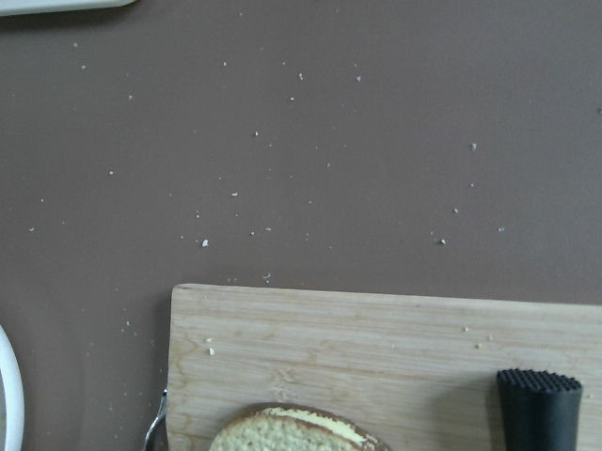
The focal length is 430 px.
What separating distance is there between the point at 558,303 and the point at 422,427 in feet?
0.300

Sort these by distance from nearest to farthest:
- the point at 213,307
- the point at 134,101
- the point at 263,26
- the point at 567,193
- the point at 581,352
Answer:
the point at 581,352
the point at 567,193
the point at 213,307
the point at 263,26
the point at 134,101

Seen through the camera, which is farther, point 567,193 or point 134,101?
point 134,101

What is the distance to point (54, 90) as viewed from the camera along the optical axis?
0.329 meters

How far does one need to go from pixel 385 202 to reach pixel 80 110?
0.233m

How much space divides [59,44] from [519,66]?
322mm

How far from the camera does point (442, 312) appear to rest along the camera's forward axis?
0.711 feet

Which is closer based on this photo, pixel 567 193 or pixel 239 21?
pixel 567 193

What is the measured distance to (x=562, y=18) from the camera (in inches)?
9.02

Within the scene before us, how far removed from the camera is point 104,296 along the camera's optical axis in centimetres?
29.8

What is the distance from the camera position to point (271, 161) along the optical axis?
0.271m

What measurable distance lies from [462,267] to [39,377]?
295 mm

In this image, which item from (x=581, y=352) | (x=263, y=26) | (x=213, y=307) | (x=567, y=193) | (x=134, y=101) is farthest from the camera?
(x=134, y=101)

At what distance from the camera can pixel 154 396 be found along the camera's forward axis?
0.915 feet

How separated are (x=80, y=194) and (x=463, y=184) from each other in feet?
0.847

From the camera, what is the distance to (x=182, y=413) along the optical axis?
0.253 m

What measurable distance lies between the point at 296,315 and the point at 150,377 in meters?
0.115

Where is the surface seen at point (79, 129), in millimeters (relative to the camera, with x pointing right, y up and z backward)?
(-163, 70, -318)

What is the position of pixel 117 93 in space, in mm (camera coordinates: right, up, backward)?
(-132, 94, -311)

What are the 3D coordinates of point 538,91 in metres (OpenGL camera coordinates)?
(0.125, 0.070, -0.230)

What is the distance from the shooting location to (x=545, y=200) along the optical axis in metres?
0.224

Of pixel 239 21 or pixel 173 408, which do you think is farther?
pixel 239 21

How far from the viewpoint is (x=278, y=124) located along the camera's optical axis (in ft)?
0.891
